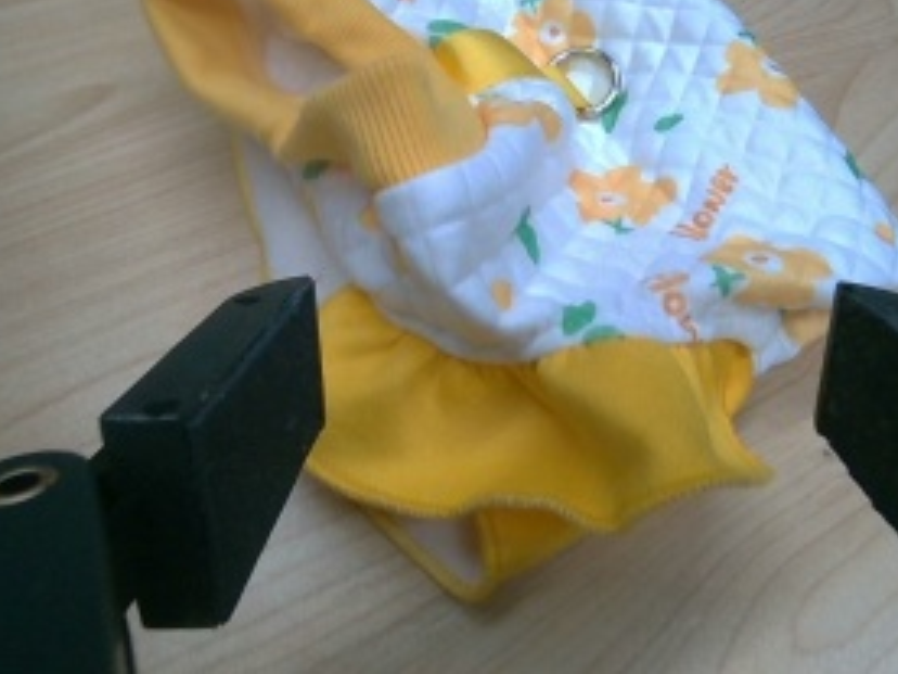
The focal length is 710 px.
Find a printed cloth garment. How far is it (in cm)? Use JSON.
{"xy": [564, 193], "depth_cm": 17.8}
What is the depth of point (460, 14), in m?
0.21
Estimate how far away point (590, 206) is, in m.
0.18
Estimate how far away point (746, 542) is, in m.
0.16
